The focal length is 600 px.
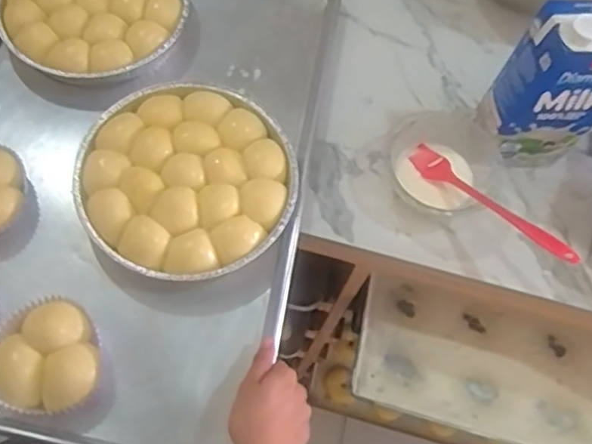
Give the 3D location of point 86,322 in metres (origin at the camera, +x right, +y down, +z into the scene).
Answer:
(-0.190, 0.091, 0.535)

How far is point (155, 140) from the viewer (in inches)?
23.59

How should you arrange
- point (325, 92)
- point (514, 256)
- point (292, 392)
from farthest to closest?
point (325, 92) → point (514, 256) → point (292, 392)

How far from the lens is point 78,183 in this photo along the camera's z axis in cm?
57.3

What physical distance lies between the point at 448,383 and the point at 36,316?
18.33 inches

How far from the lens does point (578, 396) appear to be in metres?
0.76

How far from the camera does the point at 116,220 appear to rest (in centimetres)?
56.5

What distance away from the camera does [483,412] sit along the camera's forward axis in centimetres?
70.8

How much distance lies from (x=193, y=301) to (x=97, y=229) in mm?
116

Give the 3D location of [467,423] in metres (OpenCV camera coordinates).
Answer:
(0.189, 0.224, 0.700)

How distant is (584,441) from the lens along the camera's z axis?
0.72 m

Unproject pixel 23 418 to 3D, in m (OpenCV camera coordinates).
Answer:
(-0.232, 0.167, 0.501)

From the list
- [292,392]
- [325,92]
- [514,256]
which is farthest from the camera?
[325,92]

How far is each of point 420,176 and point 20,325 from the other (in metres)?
0.42

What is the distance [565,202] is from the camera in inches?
26.94

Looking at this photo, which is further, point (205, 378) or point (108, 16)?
point (108, 16)

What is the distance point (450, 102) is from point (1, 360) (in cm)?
55.6

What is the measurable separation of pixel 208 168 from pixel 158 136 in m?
0.06

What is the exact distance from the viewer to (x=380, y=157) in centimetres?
66.8

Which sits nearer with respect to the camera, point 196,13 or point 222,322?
point 222,322

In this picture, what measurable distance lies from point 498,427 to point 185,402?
36.5 cm

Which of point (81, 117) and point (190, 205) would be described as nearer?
point (190, 205)

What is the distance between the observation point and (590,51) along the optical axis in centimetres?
52.0
